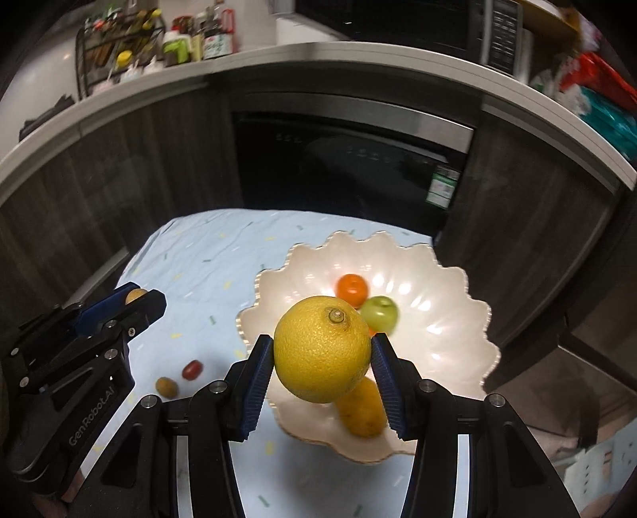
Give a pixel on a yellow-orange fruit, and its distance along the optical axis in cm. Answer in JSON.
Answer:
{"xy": [361, 411], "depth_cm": 19.6}

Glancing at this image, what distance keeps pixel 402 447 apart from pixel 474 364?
4.90 inches

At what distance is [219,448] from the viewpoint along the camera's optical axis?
5.0cm

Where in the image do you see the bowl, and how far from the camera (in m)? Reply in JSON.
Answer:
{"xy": [450, 330], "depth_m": 0.274}

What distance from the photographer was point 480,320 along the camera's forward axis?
24.4 centimetres

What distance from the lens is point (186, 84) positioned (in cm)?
40.2

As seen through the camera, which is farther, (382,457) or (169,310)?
(169,310)

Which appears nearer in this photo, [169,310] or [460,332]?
[460,332]

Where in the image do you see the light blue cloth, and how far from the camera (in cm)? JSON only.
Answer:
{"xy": [207, 259], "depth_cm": 38.0}

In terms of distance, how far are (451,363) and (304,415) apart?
17.8 cm

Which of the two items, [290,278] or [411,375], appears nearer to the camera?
[411,375]

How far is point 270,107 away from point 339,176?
0.242 m

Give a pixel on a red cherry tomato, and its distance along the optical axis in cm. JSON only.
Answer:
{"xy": [192, 369], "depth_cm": 24.7}

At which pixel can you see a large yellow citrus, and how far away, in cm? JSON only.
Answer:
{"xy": [323, 348], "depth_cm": 9.8}

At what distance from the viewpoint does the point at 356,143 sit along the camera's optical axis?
44.3cm

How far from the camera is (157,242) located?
0.400 meters

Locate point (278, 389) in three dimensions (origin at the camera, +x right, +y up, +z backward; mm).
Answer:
(-42, -112, -218)

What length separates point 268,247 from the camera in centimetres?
40.3

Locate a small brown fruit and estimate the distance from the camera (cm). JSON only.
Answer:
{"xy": [166, 387], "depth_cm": 21.9}

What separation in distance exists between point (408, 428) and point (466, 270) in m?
0.526

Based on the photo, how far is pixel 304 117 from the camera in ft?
1.496

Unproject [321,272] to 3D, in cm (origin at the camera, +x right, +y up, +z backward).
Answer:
(0.0, 0.2, -32.9)

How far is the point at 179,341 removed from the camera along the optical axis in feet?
0.914
